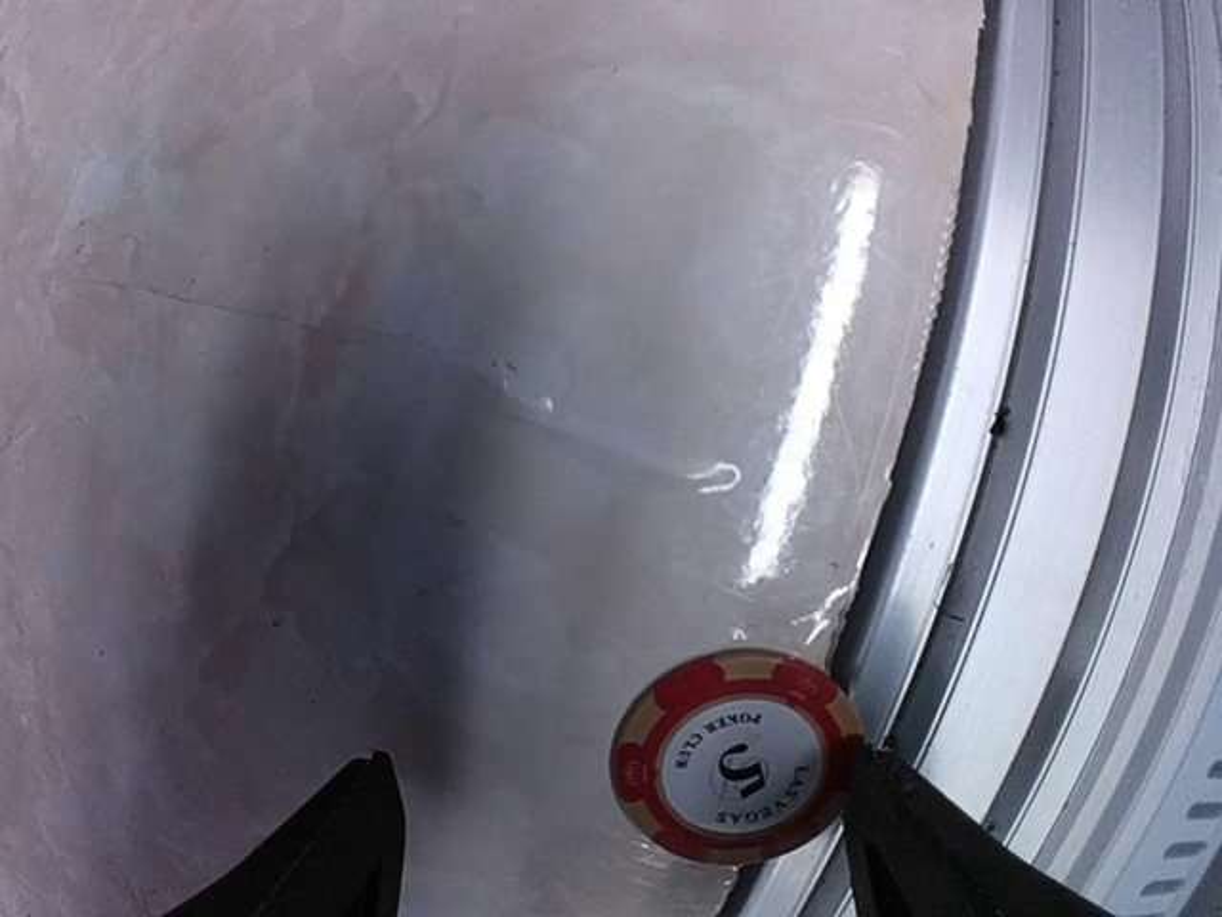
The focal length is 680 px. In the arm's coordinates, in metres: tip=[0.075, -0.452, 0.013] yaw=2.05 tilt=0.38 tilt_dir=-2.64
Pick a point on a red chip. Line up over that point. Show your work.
Red chip: at (736, 749)
Going straight down, the gripper lands at: (621, 774)
Error right in the image: about 0.019 m
Error up in the image: about 0.004 m
Image right, in the arm's axes = (cos(yaw), sin(yaw)) = (cos(2.05), sin(2.05)) = (-0.461, 0.887)
Image up, in the arm's axes = (-sin(yaw), cos(yaw)) = (-0.887, -0.461)
Move = error right * image right + error up * image up = 0.019 * (-0.461, 0.887) + 0.004 * (-0.887, -0.461) = (-0.012, 0.015) m
Target = tip + move = (0.075, -0.452) + (-0.012, 0.015) = (0.063, -0.437) m
Distance to move = sqrt((-0.012)^2 + 0.015^2) = 0.019 m
Lined up already (within 0.02 m)? 0.019 < 0.02, so yes
